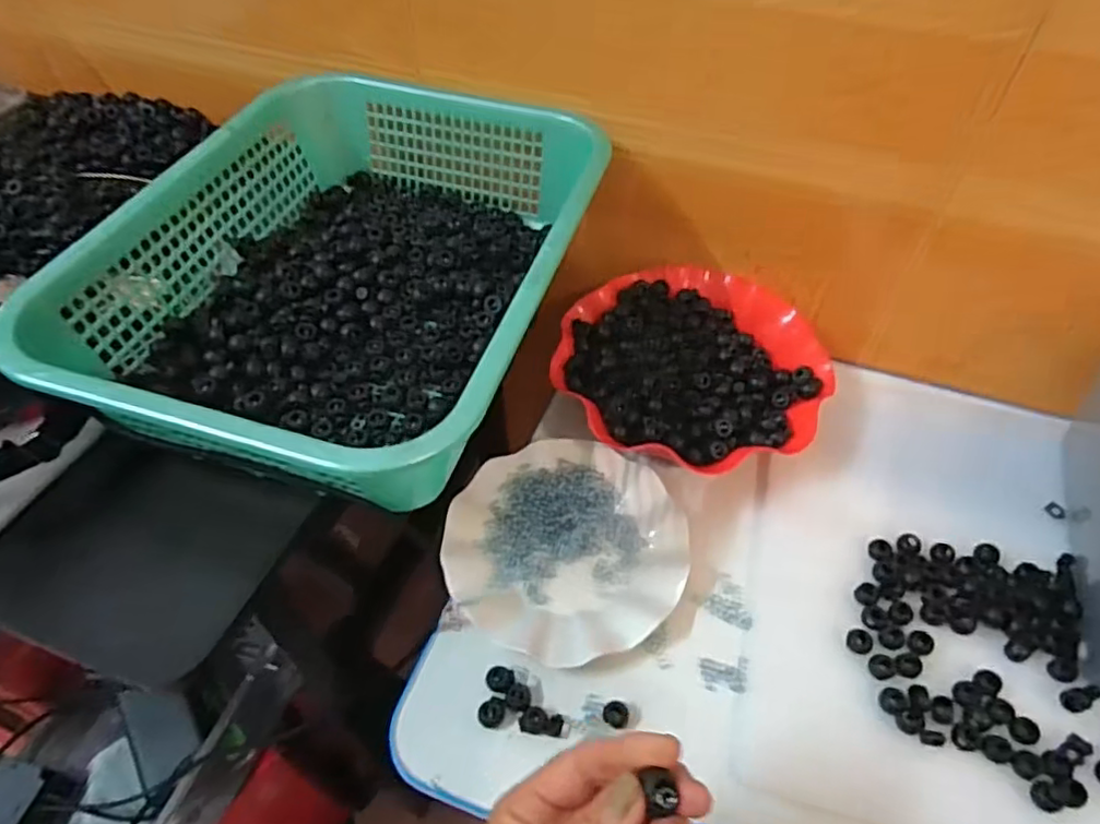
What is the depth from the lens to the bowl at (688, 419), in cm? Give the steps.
Edge pixels: (549, 371), (833, 371)
True size parallel to the image plane ≈ 25.1 cm
Size in pixels = 833 - 549 = 284 px
Focal length ≈ 670 px
Distance from the camera = focal length · true size / size in pixels = 670 · 25.1 / 284 = 59.2 cm
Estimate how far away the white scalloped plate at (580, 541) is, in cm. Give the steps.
Edge pixels: (439, 554), (689, 554)
True size parallel to the image plane ≈ 19.3 cm
Size in pixels = 689 - 439 = 250 px
Distance from the camera = focal length · true size / size in pixels = 670 · 19.3 / 250 = 51.7 cm
